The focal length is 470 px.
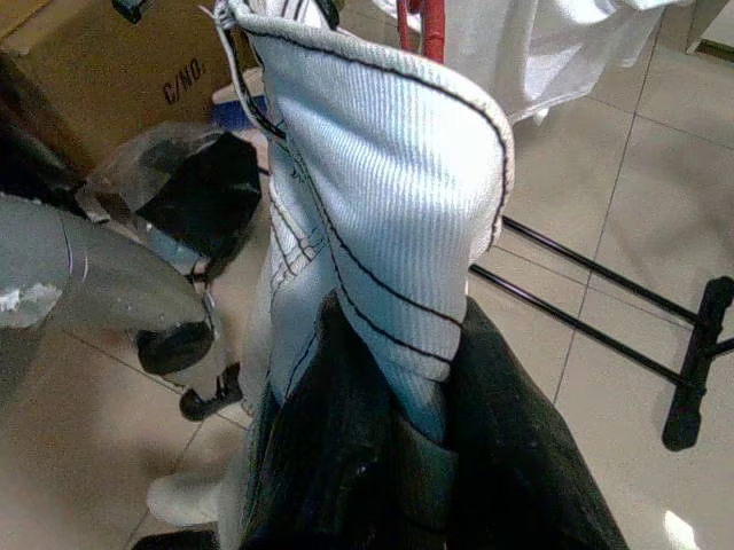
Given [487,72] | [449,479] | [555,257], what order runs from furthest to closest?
[555,257], [487,72], [449,479]

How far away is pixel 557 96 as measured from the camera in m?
0.696

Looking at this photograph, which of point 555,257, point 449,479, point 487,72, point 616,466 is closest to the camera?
point 449,479

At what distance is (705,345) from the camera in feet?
2.744

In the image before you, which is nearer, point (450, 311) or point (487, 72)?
point (450, 311)

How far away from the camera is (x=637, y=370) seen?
2.769ft

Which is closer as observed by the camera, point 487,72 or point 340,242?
point 340,242

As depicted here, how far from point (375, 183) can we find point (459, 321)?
0.022 meters

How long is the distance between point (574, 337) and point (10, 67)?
3.345 ft

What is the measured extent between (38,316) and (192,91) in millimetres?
770

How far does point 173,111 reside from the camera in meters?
0.958

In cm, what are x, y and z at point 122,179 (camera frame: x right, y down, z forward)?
(-44.5, -16.2, 82.6)

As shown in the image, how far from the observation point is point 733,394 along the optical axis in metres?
0.825

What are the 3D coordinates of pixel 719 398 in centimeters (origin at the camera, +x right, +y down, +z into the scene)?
(62.7, 23.1, 82.3)

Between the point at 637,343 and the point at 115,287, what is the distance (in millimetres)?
872

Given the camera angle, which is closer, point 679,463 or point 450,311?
point 450,311

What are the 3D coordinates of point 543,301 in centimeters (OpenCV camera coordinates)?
(33.9, 6.4, 89.9)

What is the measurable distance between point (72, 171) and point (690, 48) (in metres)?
1.463

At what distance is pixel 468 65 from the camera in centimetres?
58.9

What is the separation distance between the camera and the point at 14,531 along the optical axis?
0.727 metres

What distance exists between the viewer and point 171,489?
0.703 meters

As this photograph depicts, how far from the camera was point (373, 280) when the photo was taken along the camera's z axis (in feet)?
0.202

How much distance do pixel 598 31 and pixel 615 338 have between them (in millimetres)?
543
